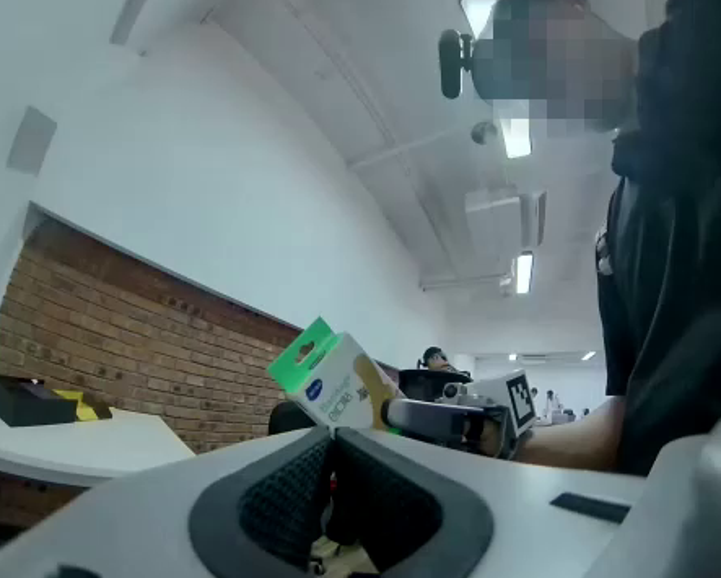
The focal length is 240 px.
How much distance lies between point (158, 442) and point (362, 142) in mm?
2616

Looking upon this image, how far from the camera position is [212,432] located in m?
1.078

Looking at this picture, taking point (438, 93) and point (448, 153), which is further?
point (448, 153)

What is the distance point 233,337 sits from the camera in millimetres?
1302

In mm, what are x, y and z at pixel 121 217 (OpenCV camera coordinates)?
(-987, -325, 739)

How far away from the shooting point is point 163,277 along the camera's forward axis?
1.000m

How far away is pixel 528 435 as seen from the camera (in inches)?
8.12

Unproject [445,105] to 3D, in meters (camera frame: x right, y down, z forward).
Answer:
(0.736, -1.539, 1.796)

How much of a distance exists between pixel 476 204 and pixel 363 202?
1.132 metres

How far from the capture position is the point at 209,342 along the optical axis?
1.168m

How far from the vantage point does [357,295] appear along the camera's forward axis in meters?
2.236

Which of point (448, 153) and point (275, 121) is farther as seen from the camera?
point (448, 153)

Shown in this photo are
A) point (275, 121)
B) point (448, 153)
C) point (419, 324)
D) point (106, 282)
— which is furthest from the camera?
point (419, 324)

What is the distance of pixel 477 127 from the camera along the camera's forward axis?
1.673 metres

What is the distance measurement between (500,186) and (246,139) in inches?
97.28

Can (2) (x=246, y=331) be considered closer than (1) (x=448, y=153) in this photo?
Yes

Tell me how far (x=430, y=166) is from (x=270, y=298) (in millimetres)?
2054

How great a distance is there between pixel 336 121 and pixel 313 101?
0.266 metres

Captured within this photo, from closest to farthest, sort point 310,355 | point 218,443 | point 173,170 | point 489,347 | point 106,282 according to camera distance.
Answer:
point 310,355 → point 106,282 → point 173,170 → point 218,443 → point 489,347

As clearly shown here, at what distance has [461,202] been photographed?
8.921 ft

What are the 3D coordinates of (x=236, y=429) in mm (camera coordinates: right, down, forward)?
(-720, 831, 1208)

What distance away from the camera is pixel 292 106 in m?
1.757

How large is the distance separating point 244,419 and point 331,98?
2523mm
